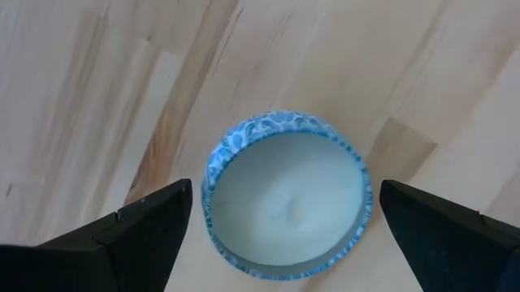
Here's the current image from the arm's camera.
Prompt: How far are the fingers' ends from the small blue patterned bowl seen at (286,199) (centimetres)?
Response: The fingertips are 0.5cm from the small blue patterned bowl seen at (286,199).

